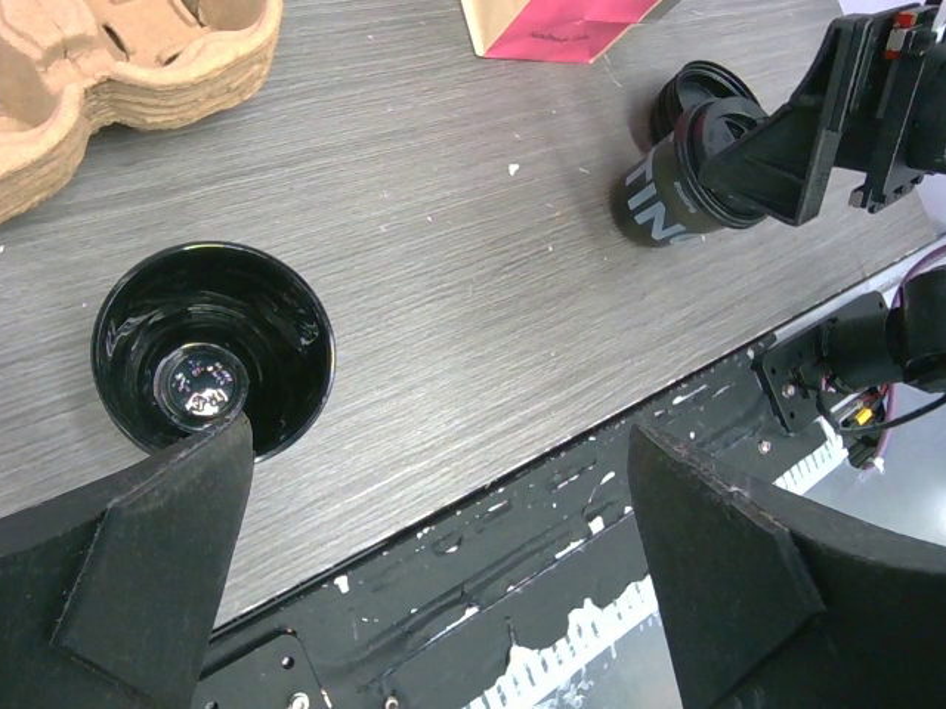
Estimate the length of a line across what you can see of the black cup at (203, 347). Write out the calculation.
Real span ≈ 8.7 cm
Edge pixels: (92, 340), (335, 356)
Span in pixels = √((335 − 92)² + (356 − 340)²) = 244 px
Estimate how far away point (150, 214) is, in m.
0.346
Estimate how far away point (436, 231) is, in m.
0.422
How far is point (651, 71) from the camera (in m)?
0.542
